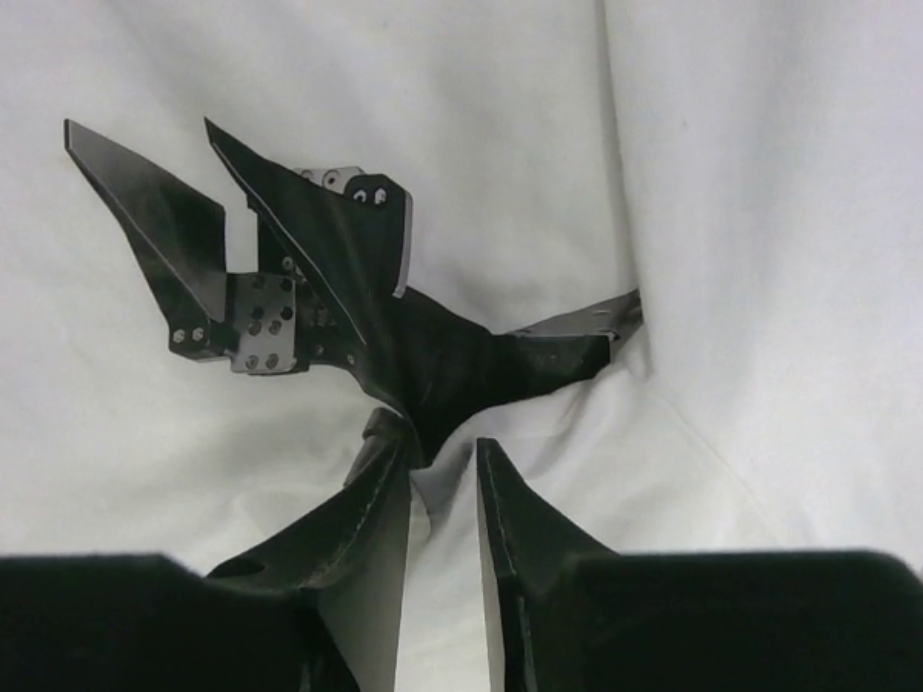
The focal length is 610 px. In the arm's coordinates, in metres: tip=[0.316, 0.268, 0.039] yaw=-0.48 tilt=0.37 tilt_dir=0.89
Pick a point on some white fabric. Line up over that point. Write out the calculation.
White fabric: pixel (756, 153)
Where the gripper would land: (441, 431)
Gap right in the image ≈ 0.077 m
Gap up in the image ≈ 0.066 m
Image right, in the arm's axes = (cos(yaw), sin(yaw)) = (cos(-0.48), sin(-0.48)) = (0.887, -0.462)
Image up, in the arm's axes = (-sin(yaw), cos(yaw)) = (0.462, 0.887)
Move = gap right × image right + gap up × image up = 0.077 × (0.887, -0.462) + 0.066 × (0.462, 0.887) = (0.099, 0.023) m
Target = tip + move = (0.316, 0.268) + (0.099, 0.023) = (0.415, 0.291) m
Distance to move = √(0.099² + 0.023²) = 0.102 m
Lined up before moving (within 0.02 m)? 0.102 ≥ 0.02, so no
